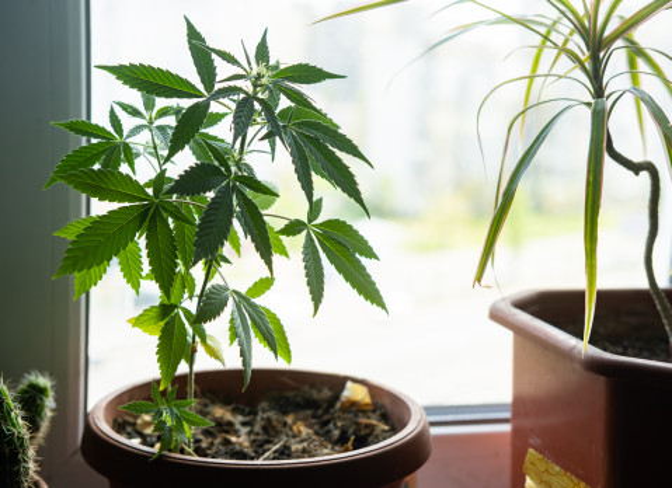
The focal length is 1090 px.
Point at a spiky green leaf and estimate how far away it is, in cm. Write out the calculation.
Location: (104, 239)
Edge pixels: (55, 275), (150, 205)
Apparent size = √((150 − 55)² + (275 − 205)²) = 118 px
True size ≈ 5.9 cm
Distance = focal length × true size ÷ apparent size = 1090 × 5.9 ÷ 118 = 54.5 cm
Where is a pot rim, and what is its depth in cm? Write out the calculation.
Location: (340, 457)
Edge pixels: (93, 427), (424, 424)
Apparent size = √((424 − 93)² + (427 − 424)²) = 331 px
True size ≈ 19.4 cm
Distance = focal length × true size ÷ apparent size = 1090 × 19.4 ÷ 331 = 63.9 cm
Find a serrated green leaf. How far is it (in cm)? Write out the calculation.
Location: (153, 80)
Edge pixels: (96, 66), (204, 94)
Apparent size = √((204 − 96)² + (94 − 66)²) = 112 px
True size ≈ 5.7 cm
Distance = focal length × true size ÷ apparent size = 1090 × 5.7 ÷ 112 = 55.5 cm
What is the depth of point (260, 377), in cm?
74.2
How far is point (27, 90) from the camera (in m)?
0.707
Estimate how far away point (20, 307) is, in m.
0.722
